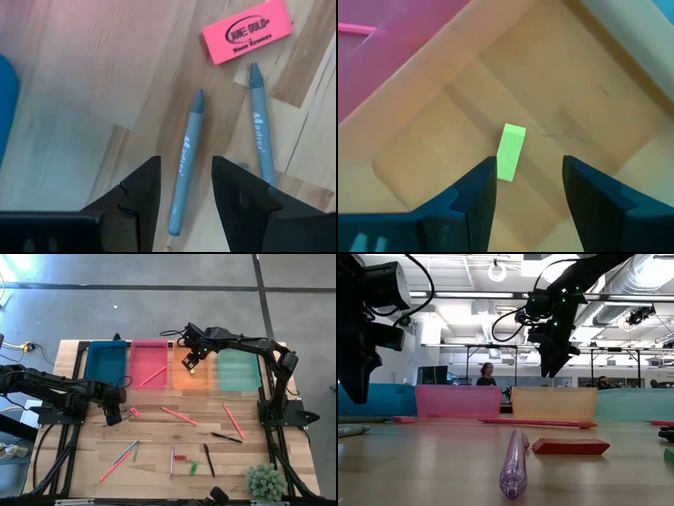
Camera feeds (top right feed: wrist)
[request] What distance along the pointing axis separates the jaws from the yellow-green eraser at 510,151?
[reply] 9cm
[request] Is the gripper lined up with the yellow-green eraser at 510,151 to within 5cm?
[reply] yep
